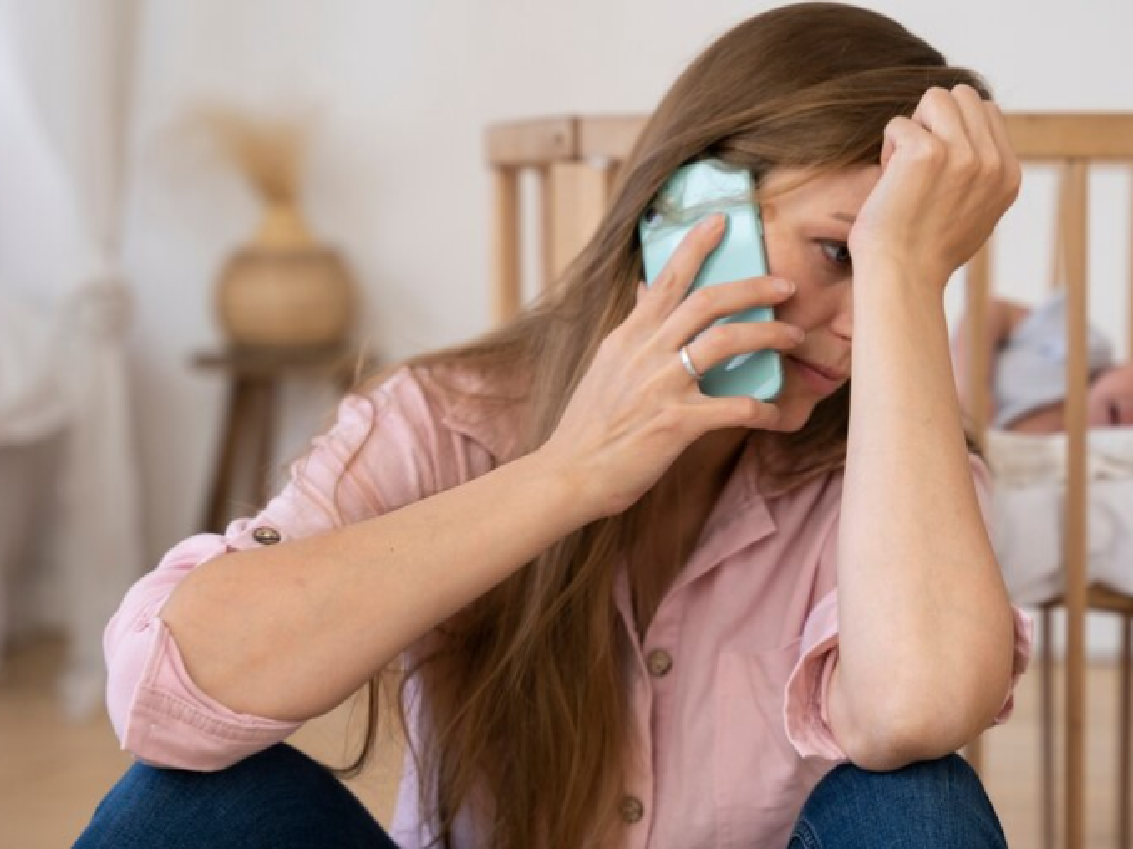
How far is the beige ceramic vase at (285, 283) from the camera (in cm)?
335.5
